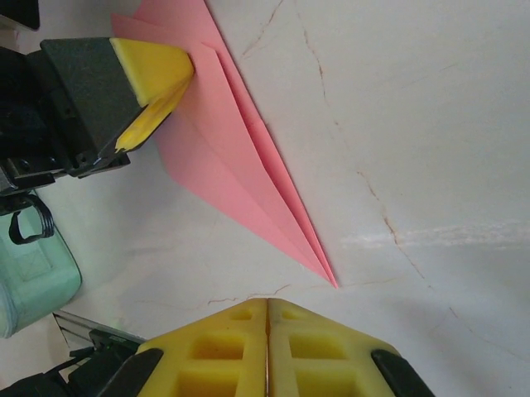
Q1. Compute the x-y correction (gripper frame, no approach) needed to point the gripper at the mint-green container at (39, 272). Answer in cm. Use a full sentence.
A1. Aligning the claw with the mint-green container at (39, 272) in the tool frame takes 29.1 cm to the left and 19.8 cm down.

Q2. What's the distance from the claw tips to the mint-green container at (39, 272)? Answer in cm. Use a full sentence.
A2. The gap between the jaw tips and the mint-green container is about 43.5 cm.

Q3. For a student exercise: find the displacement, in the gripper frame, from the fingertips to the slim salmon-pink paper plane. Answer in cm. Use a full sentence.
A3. Relative to the gripper's fingertips, the slim salmon-pink paper plane is positioned 3.0 cm to the left, 1.0 cm up and 11.9 cm forward.

